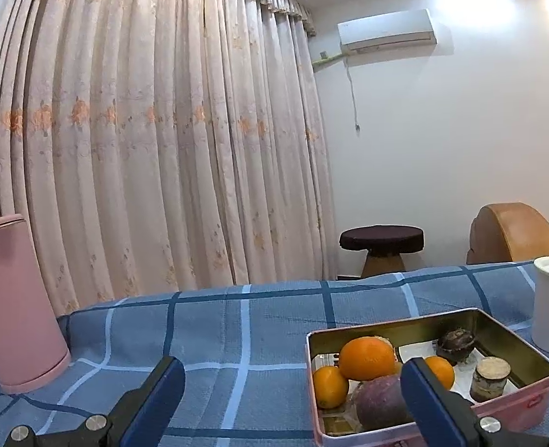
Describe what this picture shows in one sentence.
A gripper's dark fingers reach in at the bottom of the view, near a box of fruit and other items on a cloth-covered surface, in a room with long curtains, an air conditioner on the wall and a stool.

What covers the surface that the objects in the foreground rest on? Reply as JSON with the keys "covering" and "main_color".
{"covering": "cloth", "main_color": "blue"}

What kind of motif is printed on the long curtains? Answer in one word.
Floral

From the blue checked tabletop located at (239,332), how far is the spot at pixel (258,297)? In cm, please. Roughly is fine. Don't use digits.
five centimetres

